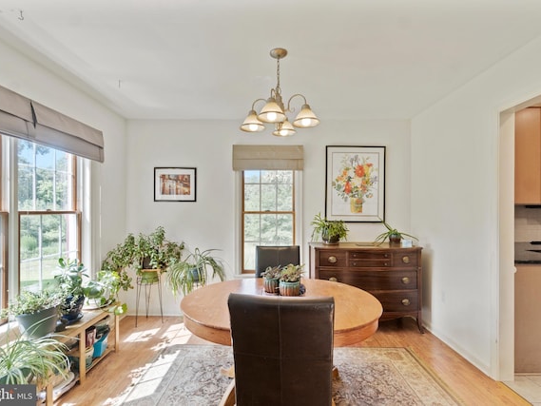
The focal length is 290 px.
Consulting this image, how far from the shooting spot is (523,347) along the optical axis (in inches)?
90.3

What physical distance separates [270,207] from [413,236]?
1.80m

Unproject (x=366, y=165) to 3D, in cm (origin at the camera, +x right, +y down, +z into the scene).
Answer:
(121, -47, 361)

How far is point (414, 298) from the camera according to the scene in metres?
3.11

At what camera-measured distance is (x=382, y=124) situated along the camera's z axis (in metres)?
3.63

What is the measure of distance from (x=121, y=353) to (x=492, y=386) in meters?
3.09

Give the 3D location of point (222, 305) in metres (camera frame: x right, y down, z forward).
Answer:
(-0.29, 0.63, 1.76)

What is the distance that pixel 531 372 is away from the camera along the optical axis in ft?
7.51

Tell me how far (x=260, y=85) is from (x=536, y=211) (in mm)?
3211

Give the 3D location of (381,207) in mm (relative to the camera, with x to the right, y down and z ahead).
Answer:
(1404, 60, 3618)

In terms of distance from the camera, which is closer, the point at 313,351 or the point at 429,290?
the point at 313,351

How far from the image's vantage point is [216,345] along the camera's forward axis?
109 inches

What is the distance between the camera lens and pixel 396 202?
3630mm

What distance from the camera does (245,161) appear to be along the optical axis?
3571 mm

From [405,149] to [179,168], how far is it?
287 cm

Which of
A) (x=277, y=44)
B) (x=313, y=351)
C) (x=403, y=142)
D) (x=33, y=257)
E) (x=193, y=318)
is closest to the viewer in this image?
(x=313, y=351)

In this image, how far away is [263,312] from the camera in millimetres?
1171

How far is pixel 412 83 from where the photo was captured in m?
2.57

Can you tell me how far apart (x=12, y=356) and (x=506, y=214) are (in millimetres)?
3369

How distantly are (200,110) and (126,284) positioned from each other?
206cm

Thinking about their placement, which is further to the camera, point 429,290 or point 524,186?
point 429,290

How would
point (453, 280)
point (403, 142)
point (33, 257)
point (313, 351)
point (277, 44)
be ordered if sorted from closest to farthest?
point (313, 351) → point (277, 44) → point (33, 257) → point (453, 280) → point (403, 142)

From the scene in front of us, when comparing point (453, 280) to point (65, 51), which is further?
point (453, 280)
